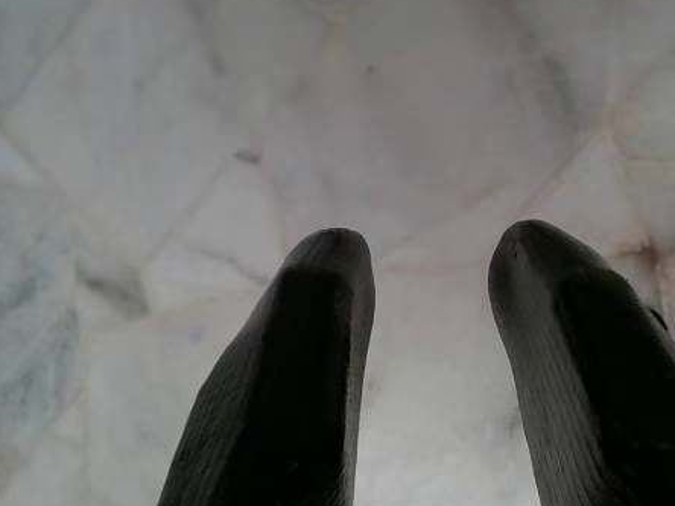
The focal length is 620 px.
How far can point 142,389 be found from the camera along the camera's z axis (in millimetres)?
823

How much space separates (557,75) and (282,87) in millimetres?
337

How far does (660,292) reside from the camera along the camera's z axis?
0.62 m

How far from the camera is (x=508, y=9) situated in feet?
2.26

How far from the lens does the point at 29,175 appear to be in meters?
0.89

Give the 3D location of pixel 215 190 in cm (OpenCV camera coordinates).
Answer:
(-15.4, -8.1, 80.2)

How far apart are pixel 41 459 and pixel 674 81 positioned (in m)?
0.90

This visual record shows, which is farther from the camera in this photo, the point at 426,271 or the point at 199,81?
the point at 199,81

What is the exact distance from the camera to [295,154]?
76.7 centimetres

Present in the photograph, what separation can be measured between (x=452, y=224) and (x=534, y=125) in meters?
0.14

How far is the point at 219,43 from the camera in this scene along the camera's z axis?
81.6cm

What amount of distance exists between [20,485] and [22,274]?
0.911 ft

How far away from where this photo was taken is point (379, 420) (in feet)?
2.33

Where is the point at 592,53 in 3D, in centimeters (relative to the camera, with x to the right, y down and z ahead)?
(28.1, -22.0, 65.0)

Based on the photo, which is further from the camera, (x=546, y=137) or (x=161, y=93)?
(x=161, y=93)

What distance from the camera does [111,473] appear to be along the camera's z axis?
838mm

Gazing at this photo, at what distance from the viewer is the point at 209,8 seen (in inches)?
32.34

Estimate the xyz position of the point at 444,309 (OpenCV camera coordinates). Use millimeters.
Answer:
(119, 61, 690)

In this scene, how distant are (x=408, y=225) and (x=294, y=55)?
270 mm

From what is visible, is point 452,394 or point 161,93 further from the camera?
point 161,93

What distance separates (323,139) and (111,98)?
315mm
